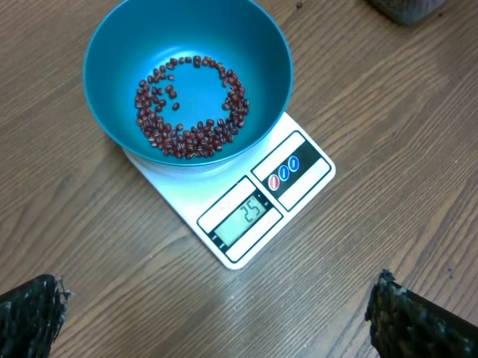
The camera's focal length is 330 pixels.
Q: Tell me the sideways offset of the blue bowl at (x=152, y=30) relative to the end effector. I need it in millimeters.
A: Maybe 61 mm to the left.
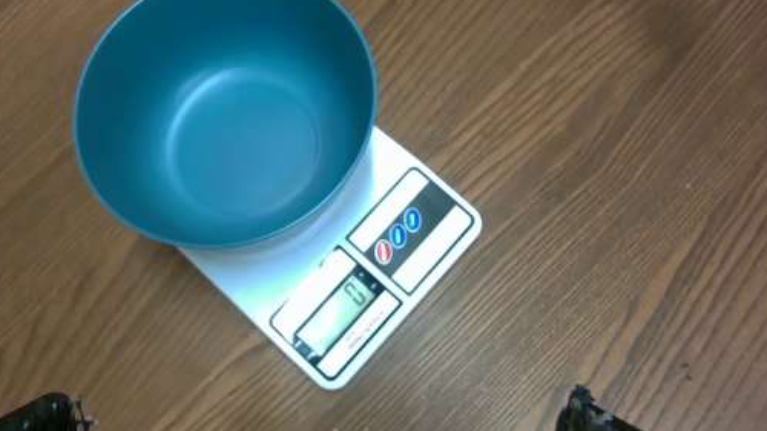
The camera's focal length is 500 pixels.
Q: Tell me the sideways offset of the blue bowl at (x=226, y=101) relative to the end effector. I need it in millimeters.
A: Maybe 64 mm to the left.
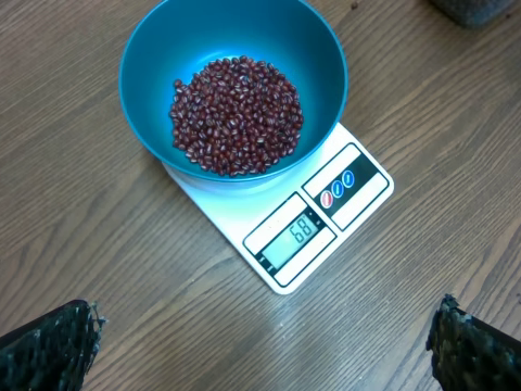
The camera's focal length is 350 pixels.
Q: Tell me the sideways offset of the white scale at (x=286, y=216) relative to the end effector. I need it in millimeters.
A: Maybe 16 mm to the right.
